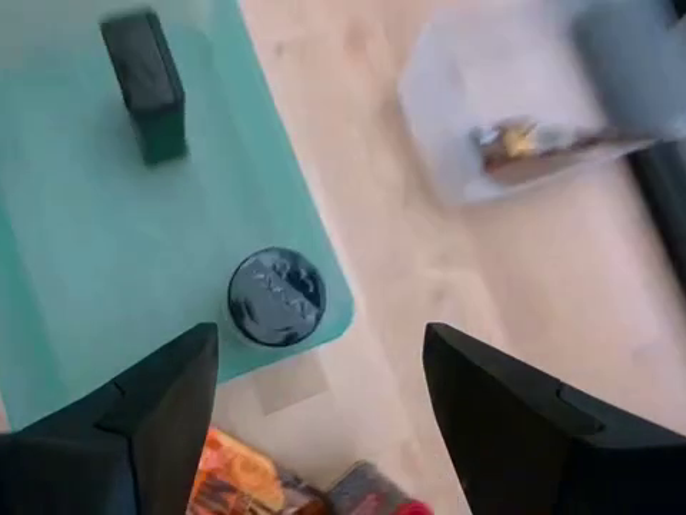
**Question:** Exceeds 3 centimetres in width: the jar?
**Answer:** Yes

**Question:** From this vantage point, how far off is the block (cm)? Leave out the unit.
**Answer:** 24.0

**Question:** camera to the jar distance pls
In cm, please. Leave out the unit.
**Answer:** 20.3

